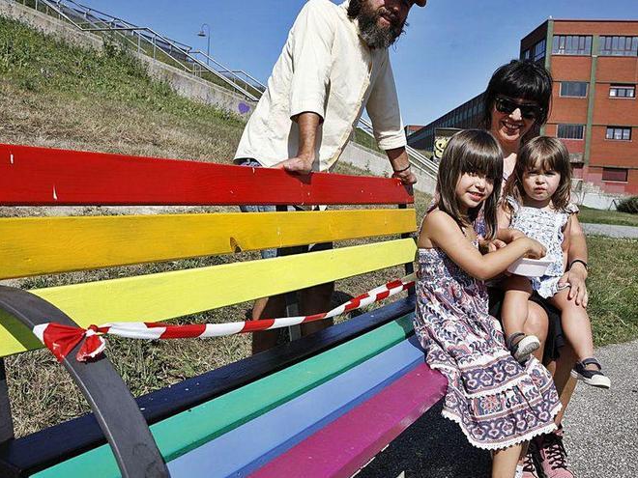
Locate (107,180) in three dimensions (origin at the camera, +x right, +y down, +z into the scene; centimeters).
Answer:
(-57, -16, 157)

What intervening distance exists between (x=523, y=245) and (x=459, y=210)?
316 millimetres

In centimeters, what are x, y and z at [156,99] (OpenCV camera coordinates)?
(-383, -328, 1378)

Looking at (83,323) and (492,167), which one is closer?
(83,323)

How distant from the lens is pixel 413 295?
347cm

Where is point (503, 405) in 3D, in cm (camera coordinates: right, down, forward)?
(64, 58, 201)

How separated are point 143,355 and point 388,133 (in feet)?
5.95

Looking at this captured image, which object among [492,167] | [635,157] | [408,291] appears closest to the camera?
[492,167]

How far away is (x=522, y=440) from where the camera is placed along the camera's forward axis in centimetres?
197

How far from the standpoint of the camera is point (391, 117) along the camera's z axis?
11.0 ft

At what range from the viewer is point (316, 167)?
2.91 metres

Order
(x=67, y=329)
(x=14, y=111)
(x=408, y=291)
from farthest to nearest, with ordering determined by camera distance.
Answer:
(x=14, y=111), (x=408, y=291), (x=67, y=329)

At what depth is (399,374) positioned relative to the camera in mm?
2098

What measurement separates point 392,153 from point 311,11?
3.56 ft

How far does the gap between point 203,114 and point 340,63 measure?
13.6 m

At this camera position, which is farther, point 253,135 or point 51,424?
point 253,135

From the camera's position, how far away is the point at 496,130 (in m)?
2.98

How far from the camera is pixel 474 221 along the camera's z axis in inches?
102

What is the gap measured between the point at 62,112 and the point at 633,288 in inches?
292

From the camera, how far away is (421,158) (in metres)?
24.0

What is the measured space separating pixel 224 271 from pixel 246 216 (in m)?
0.26

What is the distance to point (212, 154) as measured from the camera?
8823mm

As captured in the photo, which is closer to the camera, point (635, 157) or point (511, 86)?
point (511, 86)
